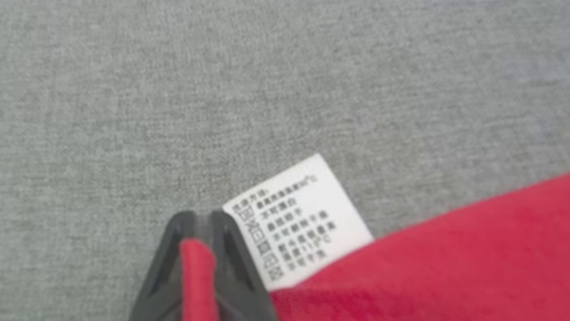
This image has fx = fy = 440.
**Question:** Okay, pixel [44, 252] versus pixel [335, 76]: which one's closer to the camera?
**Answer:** pixel [44, 252]

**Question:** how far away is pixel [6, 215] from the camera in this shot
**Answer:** approximately 8.1cm

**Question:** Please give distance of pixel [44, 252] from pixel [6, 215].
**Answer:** approximately 1.1cm

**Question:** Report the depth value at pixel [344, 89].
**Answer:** approximately 10.6cm

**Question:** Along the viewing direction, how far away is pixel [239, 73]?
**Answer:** approximately 10.7cm

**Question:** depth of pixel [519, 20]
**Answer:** approximately 12.0cm

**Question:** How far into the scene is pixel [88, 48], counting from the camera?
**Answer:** approximately 10.8cm

